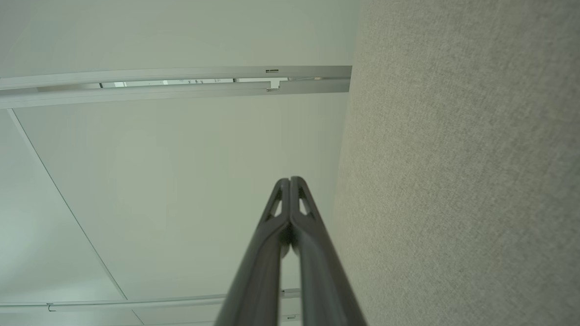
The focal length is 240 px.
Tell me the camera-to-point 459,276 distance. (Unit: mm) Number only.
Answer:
171
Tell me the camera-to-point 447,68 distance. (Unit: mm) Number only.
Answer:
172
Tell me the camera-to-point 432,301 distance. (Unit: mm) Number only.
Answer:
199
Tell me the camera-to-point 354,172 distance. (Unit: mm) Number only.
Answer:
365
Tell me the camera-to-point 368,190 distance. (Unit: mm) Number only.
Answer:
315
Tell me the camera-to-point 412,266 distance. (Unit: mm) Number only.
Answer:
224
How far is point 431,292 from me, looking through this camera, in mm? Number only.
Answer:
200
